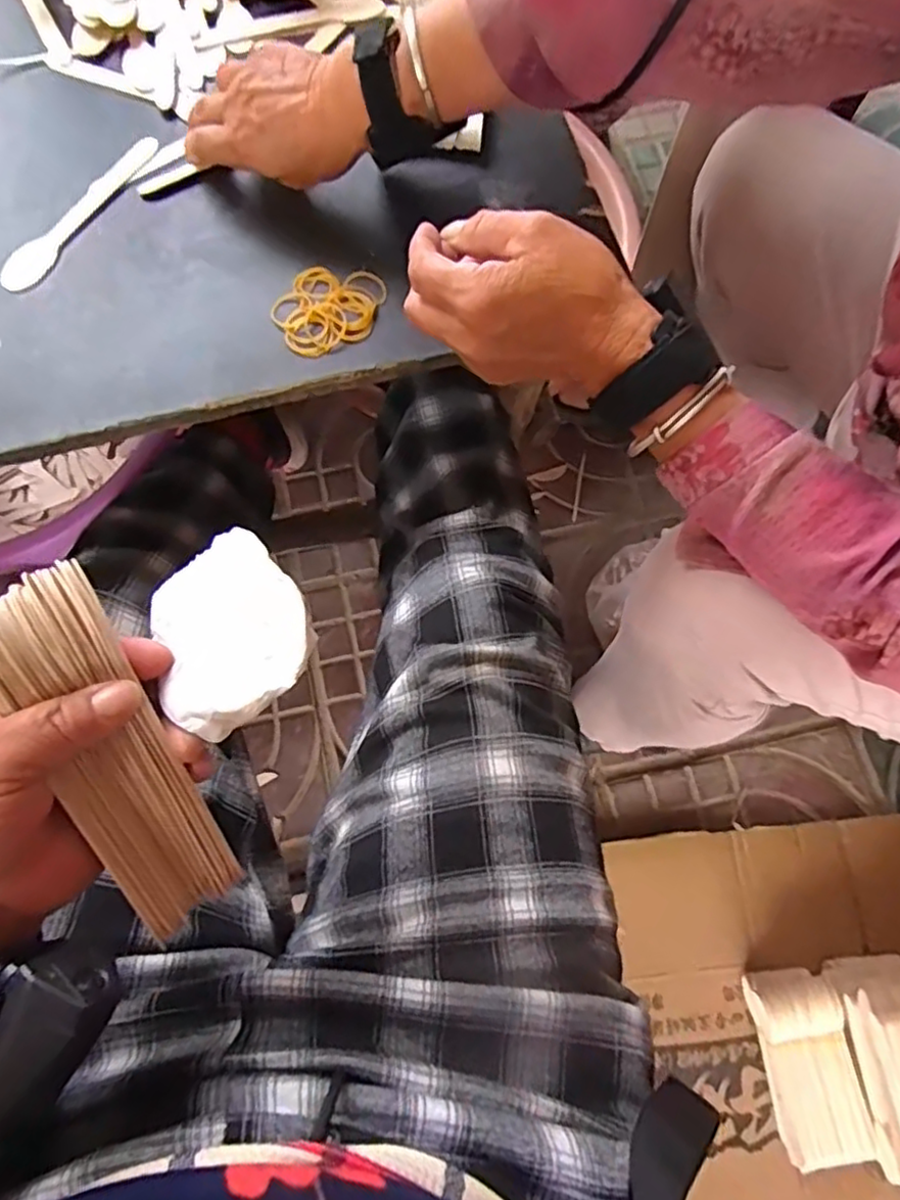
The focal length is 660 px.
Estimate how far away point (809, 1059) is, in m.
0.61
